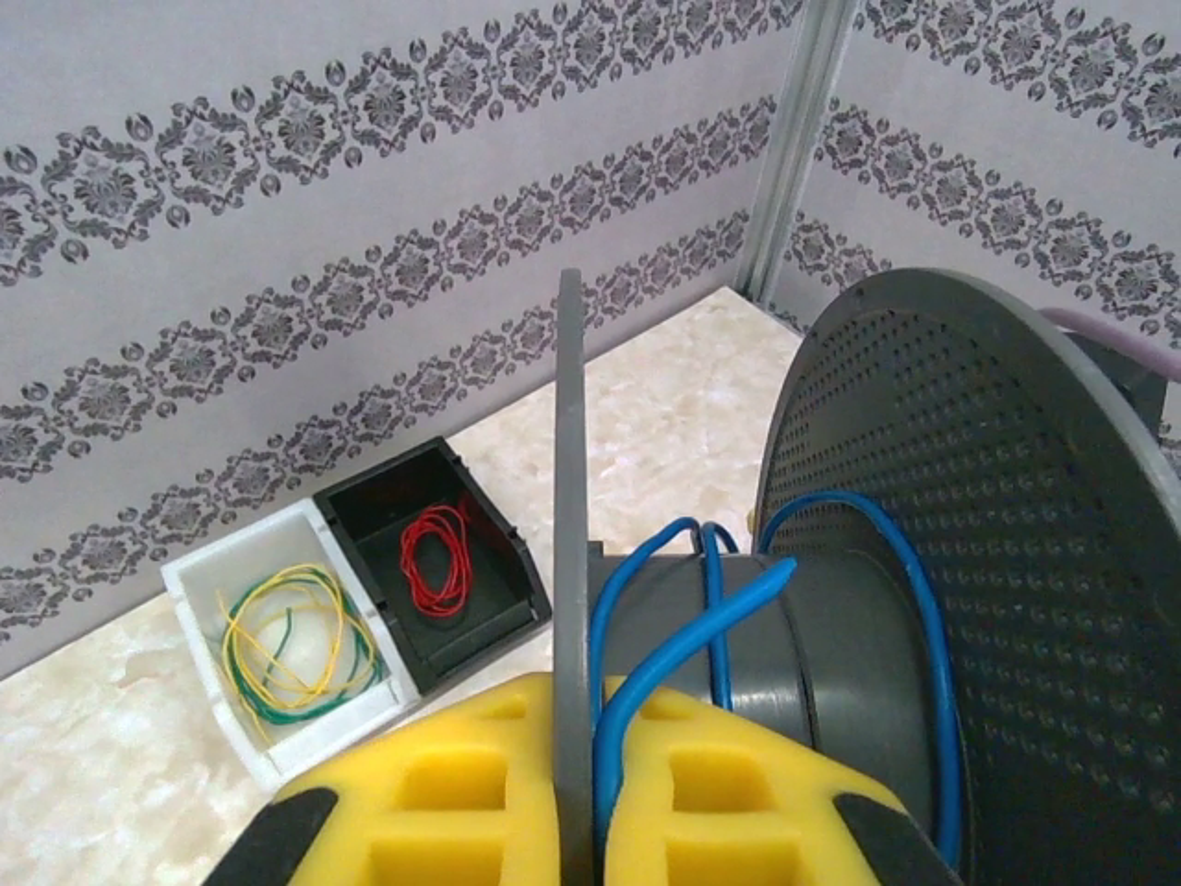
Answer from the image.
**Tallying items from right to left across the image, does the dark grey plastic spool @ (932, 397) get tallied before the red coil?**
yes

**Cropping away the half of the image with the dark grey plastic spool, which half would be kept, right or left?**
left

